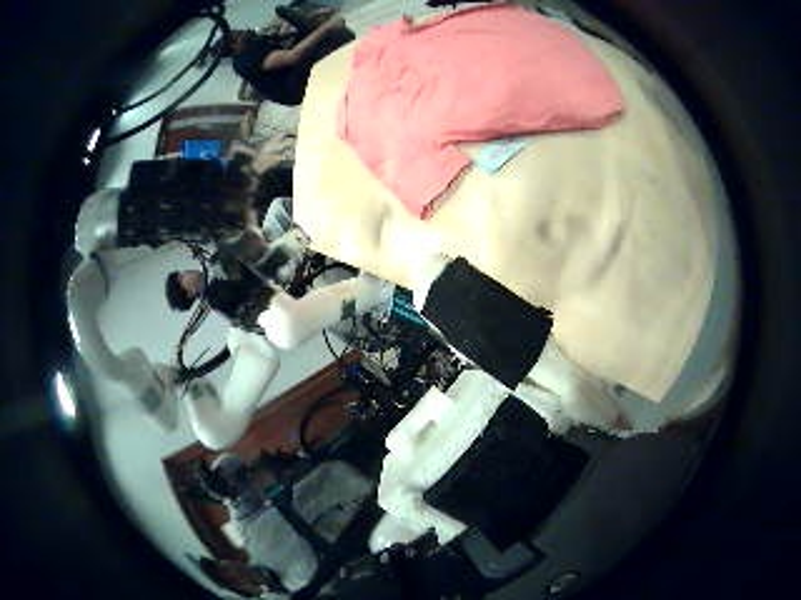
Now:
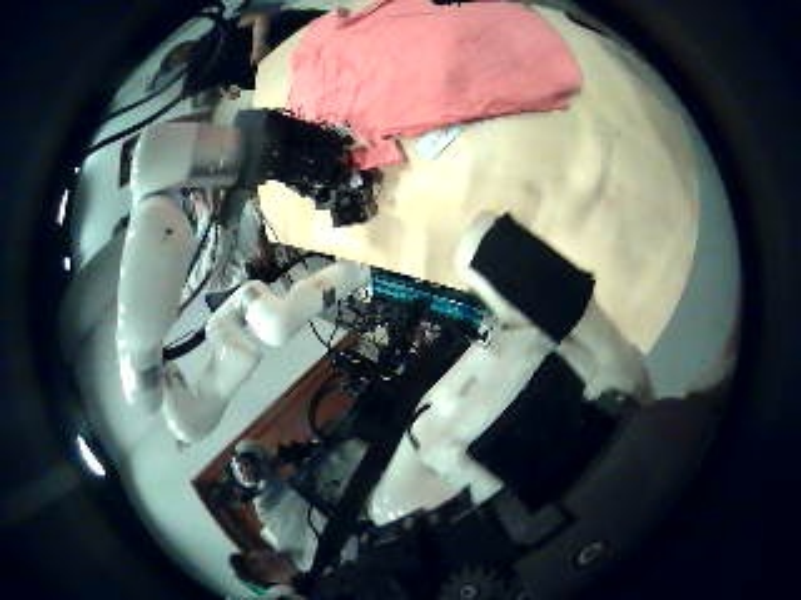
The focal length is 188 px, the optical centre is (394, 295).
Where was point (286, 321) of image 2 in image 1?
[300, 322]
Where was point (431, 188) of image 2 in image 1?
[473, 215]
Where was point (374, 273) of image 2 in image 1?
[396, 293]
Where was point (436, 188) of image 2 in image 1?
[478, 216]
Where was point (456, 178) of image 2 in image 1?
[500, 208]
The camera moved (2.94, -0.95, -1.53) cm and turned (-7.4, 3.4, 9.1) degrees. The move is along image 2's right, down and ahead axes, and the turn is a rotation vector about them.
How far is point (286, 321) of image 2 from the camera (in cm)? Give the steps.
In image 1: (300, 322)
Lens distortion: too large to triangulate
Depth by eye ≈ 35.0 cm
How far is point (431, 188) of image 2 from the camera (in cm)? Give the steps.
In image 1: (473, 215)
Lens distortion: too large to triangulate
Depth by eye ≈ 30.2 cm
